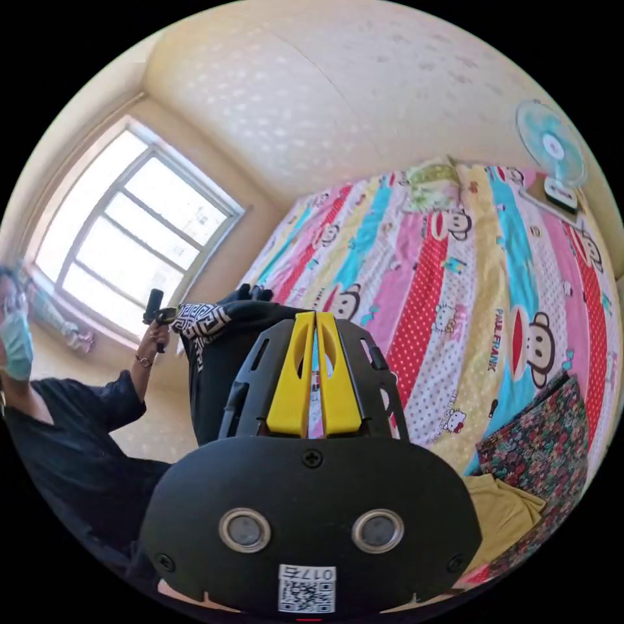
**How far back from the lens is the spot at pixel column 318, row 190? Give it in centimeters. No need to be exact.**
About 124 centimeters

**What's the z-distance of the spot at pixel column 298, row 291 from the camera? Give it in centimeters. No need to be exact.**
About 80 centimeters

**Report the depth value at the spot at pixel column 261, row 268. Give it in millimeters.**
About 1156 millimeters

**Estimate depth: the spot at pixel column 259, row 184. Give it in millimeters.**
About 1445 millimeters

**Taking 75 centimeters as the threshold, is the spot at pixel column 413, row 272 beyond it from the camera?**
No

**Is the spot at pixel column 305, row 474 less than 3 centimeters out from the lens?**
No

